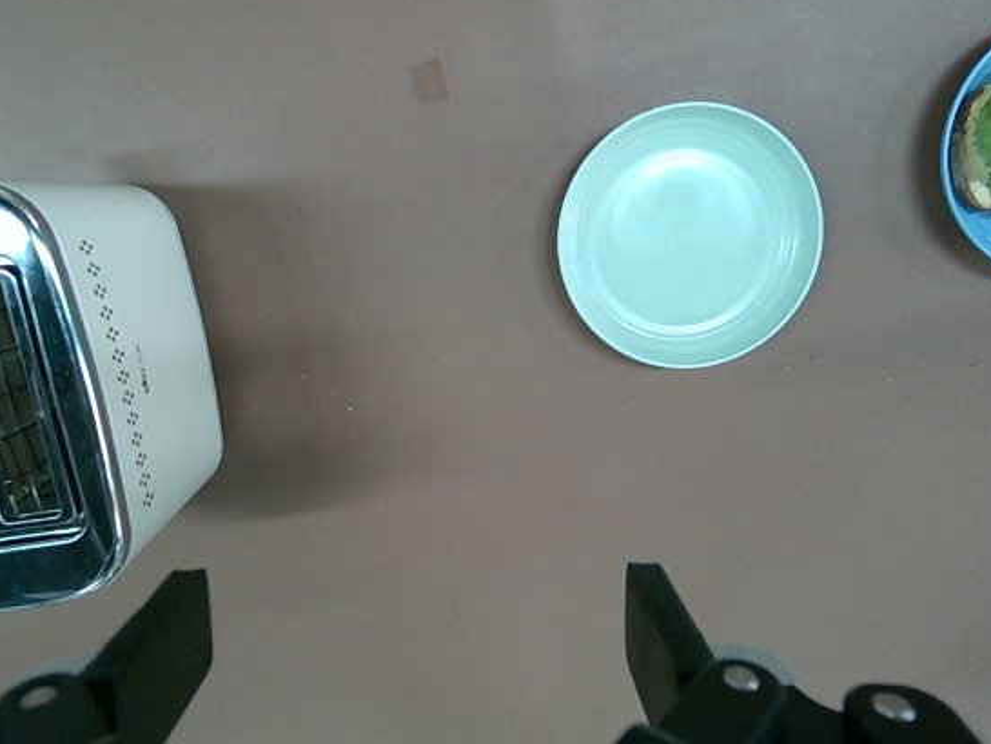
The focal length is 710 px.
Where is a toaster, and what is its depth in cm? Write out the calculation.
Position in the image: (51, 430)
Edges: (50, 185), (50, 601)
Apparent span = 601 - 185 = 416 px
True span ≈ 24.6 cm
Distance from the camera = focal length · true span / apparent span = 710 · 24.6 / 416 = 42.0 cm
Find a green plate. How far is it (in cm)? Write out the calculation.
Position in the image: (692, 218)
Edges: (689, 102), (689, 367)
Apparent span = 367 - 102 = 265 px
True span ≈ 20.0 cm
Distance from the camera = focal length · true span / apparent span = 710 · 20.0 / 265 = 53.6 cm
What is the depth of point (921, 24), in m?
0.518
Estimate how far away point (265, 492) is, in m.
0.591
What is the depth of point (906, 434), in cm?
57.4
